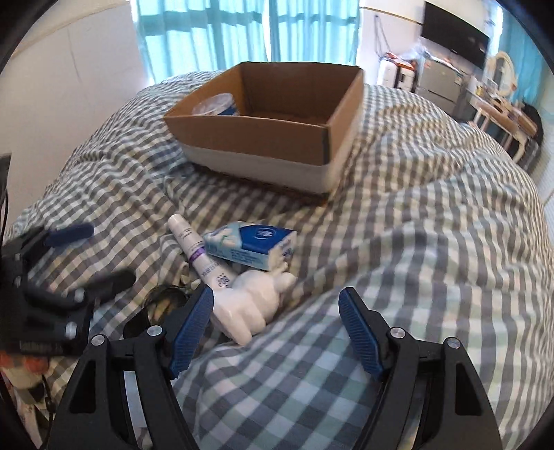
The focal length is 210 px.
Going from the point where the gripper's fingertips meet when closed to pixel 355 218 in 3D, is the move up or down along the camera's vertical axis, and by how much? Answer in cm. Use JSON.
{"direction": "up", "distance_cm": 5.0}

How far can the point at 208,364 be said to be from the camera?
0.11 meters

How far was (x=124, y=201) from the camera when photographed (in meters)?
0.21

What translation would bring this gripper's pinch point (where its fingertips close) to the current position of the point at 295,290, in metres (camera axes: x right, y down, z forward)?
(0.015, 0.012, 0.043)

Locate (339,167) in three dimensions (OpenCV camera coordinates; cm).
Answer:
(7.1, -7.3, 22.7)

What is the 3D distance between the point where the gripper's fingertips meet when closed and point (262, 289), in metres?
0.03

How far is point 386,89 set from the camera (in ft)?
1.31

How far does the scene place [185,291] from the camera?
19.1 cm

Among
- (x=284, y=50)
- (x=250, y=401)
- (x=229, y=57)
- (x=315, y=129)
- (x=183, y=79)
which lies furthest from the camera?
(x=284, y=50)

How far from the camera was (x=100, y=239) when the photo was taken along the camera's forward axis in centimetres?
17.7

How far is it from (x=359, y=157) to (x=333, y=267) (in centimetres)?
19.6

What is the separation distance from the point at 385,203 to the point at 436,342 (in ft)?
0.52

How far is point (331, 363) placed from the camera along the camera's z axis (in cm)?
8.8

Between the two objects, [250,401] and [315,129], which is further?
[315,129]

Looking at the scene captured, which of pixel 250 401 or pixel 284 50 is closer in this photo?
pixel 250 401

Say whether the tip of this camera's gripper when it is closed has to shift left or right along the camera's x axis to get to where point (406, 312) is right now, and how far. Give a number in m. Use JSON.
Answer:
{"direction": "right", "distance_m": 0.073}

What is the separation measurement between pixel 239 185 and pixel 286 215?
0.254 feet

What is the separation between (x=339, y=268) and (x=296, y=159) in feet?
0.35

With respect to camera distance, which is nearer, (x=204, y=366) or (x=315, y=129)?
(x=204, y=366)

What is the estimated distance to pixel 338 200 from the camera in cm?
23.7

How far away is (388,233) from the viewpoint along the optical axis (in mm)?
154

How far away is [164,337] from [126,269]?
0.08 metres

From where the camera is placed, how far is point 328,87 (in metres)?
0.27

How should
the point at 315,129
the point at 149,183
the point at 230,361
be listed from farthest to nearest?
the point at 149,183 > the point at 315,129 > the point at 230,361

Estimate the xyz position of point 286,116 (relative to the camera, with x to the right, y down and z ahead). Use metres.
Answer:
(0.018, -0.208, 0.345)

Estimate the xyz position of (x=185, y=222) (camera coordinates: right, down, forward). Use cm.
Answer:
(-10.3, -1.1, 22.4)

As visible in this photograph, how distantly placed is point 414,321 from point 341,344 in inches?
1.71
